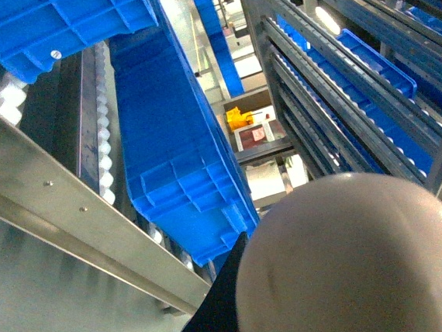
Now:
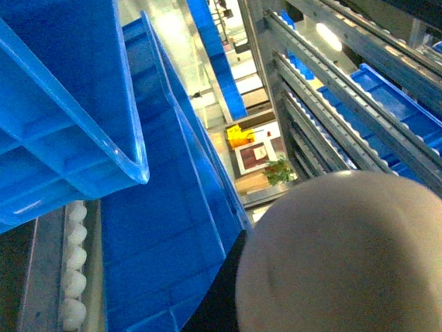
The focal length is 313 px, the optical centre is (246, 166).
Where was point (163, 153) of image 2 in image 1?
[165, 73]
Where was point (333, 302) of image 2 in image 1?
on the gripper
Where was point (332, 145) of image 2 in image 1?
[312, 96]
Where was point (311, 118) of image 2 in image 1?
[295, 75]
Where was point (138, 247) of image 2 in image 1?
[148, 128]
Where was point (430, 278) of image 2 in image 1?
on the gripper
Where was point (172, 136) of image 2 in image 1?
[172, 62]
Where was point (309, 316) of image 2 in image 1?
on the gripper
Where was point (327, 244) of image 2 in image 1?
on the gripper
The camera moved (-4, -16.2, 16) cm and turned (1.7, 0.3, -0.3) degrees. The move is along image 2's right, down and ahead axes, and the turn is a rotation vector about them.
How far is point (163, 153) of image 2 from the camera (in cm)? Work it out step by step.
Match in image 1: (165, 73)
Lens distortion: small
Without the rotation = (165, 73) rotated by (-1.7, -0.3, 0.3) degrees = (164, 82)
Disparity in y = 82 - 153 = -71 px
Pixels from centre = 82 - 166 = -84 px
Depth = (focal length * move down - pixels from centre * move ahead) / disparity = (313 * (-16.2) - (-84) * 16) / (-71) = (-5070.6 - (-1344)) / (-71) = -3726.6 / (-71) = 52.5 cm
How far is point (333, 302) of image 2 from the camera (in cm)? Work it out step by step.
Match in image 1: it moves with the camera, so can't triangulate
Estimated depth: about 6.6 cm
